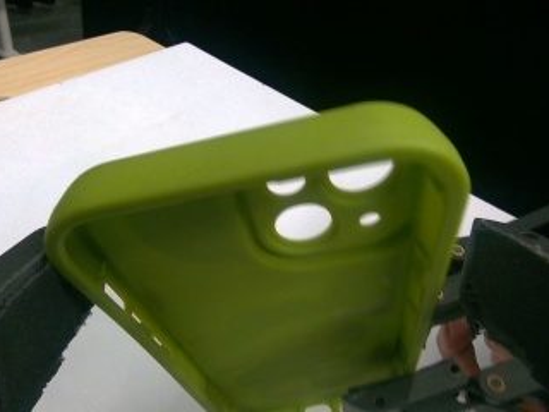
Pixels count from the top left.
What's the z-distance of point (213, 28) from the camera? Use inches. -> 49
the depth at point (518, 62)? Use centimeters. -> 71
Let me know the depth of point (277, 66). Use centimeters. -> 111
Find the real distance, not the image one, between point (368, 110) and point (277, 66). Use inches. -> 44
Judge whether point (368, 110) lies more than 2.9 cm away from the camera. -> Yes
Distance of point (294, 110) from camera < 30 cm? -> No
